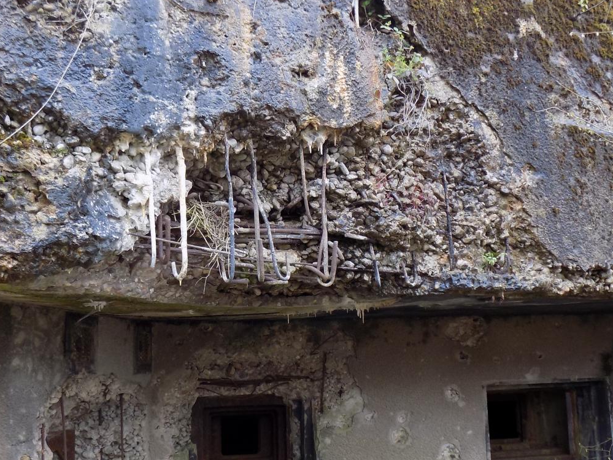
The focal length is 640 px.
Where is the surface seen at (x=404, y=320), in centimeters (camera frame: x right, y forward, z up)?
(60, 392, -56)

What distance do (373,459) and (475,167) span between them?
1.86 metres

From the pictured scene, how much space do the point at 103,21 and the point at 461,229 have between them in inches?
65.5

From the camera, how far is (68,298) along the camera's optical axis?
2564mm

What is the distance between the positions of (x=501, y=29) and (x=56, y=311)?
246 centimetres

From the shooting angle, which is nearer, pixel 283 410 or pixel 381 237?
pixel 381 237

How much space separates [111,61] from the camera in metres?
2.19

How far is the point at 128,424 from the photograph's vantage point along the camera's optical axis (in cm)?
355

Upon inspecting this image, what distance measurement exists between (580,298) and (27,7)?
274cm

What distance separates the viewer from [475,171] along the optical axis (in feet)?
9.55

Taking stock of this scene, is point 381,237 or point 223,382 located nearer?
point 381,237

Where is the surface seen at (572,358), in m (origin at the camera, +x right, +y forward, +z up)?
(1.72, 4.10, -0.83)

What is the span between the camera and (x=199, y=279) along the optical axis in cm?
259

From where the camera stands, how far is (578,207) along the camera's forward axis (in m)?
3.02

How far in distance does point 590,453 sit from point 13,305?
3.60m

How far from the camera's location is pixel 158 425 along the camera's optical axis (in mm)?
3671

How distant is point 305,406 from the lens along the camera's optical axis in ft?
12.6

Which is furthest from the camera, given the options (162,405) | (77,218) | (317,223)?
(162,405)

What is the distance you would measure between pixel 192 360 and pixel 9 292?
1.57 m

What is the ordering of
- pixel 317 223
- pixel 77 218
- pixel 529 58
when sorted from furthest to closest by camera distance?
1. pixel 529 58
2. pixel 317 223
3. pixel 77 218

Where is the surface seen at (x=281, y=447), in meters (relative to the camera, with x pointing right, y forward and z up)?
(-0.16, 4.00, -1.39)

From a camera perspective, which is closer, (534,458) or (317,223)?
(317,223)

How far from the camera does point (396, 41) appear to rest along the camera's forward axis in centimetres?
284
